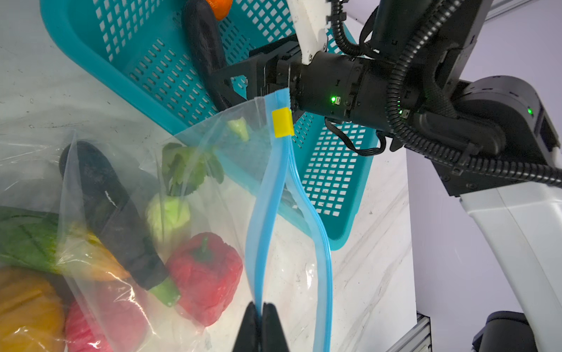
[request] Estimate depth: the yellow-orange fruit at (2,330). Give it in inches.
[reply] 5.6 inches.
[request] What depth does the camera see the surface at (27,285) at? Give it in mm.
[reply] 162 millimetres.
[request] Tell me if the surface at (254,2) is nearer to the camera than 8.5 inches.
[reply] No.
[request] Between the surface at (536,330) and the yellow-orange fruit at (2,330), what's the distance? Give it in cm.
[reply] 40.1 centimetres.
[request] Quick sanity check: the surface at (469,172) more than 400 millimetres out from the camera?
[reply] No.
